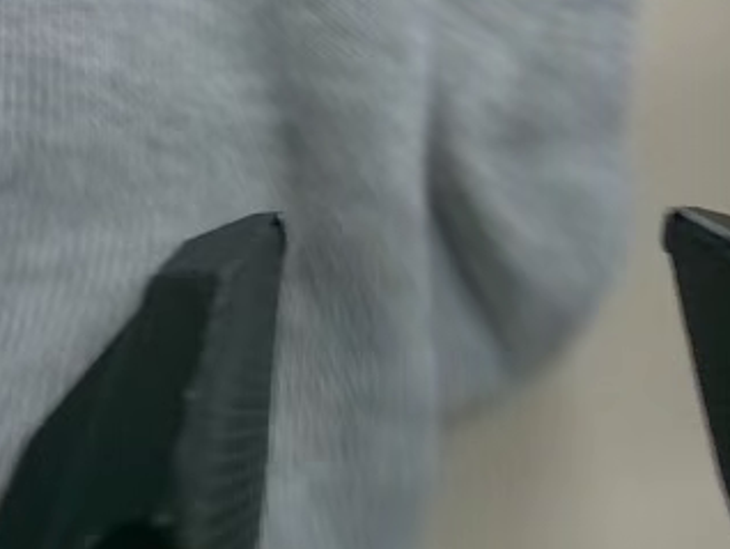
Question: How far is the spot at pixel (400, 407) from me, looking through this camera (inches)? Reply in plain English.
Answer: As far as I can tell, the spot at pixel (400, 407) is 3.9 inches from the camera.

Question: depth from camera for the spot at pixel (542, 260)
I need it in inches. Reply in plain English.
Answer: The distance from the camera to the spot at pixel (542, 260) is 4.4 inches.

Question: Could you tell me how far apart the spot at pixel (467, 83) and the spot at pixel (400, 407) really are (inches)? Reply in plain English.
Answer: The vector from the spot at pixel (467, 83) to the spot at pixel (400, 407) has a length of 1.6 inches.

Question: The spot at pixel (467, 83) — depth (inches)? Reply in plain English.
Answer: The range from the camera to the spot at pixel (467, 83) is 4.3 inches.

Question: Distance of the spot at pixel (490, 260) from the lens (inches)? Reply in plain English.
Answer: The estimated depth of the spot at pixel (490, 260) from the camera is 4.2 inches.

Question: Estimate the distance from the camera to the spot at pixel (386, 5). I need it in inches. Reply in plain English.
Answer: The depth at the spot at pixel (386, 5) is 4.0 inches.

